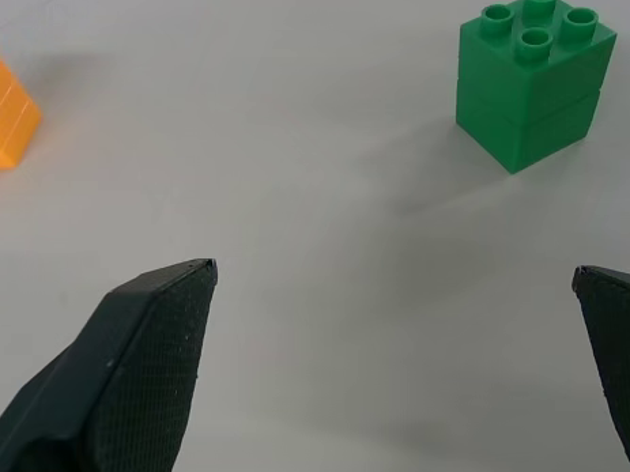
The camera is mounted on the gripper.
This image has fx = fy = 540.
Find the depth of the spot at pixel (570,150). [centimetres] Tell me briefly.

Close to 17.1 centimeters.

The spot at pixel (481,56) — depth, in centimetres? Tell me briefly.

The spot at pixel (481,56) sits about 16.2 centimeters away.

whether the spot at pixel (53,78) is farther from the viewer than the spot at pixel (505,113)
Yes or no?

yes

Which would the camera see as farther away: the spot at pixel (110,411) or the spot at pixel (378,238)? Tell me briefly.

the spot at pixel (378,238)

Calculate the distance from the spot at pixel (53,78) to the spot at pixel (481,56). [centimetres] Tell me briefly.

Somewhere around 20.1 centimeters.

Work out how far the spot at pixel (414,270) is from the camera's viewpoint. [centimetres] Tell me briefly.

Approximately 15.3 centimeters.

